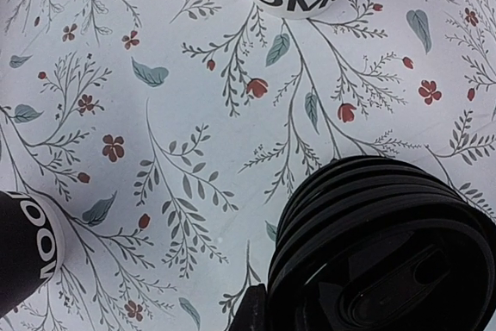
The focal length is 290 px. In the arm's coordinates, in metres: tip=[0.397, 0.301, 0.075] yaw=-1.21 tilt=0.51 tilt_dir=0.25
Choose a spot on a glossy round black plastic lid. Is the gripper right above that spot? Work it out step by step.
Glossy round black plastic lid: pixel (388, 267)
Going straight down, the gripper lands at: (272, 248)
Offset right in the image ≈ 0.047 m
Offset up in the image ≈ 0.002 m
Image right, in the arm's axes = (cos(yaw), sin(yaw)) = (cos(-1.21), sin(-1.21)) = (0.353, -0.936)
Image up, in the arm's axes = (-sin(yaw), cos(yaw)) = (0.936, 0.353)
Move = offset right · image right + offset up · image up = 0.047 · (0.353, -0.936) + 0.002 · (0.936, 0.353) = (0.018, -0.043) m
Goal = tip + move = (0.397, 0.301) + (0.018, -0.043) = (0.415, 0.258) m
Length of the move = √(0.018² + (-0.043)²) = 0.047 m
Lined up (within 0.02 m)? 0.047 ≥ 0.02, so no
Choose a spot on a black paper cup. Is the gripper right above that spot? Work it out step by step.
Black paper cup: pixel (30, 233)
Going straight down, the gripper lands at: (272, 248)
Offset right in the image ≈ -0.136 m
Offset up in the image ≈ 0.011 m
Image right, in the arm's axes = (cos(yaw), sin(yaw)) = (cos(-1.21), sin(-1.21)) = (0.353, -0.936)
Image up, in the arm's axes = (-sin(yaw), cos(yaw)) = (0.936, 0.353)
Move = offset right · image right + offset up · image up = -0.136 · (0.353, -0.936) + 0.011 · (0.936, 0.353) = (-0.038, 0.131) m
Goal = tip + move = (0.397, 0.301) + (-0.038, 0.131) = (0.359, 0.432) m
Length of the move = √((-0.038)² + 0.131²) = 0.136 m
Lined up (within 0.02 m)? 0.136 ≥ 0.02, so no
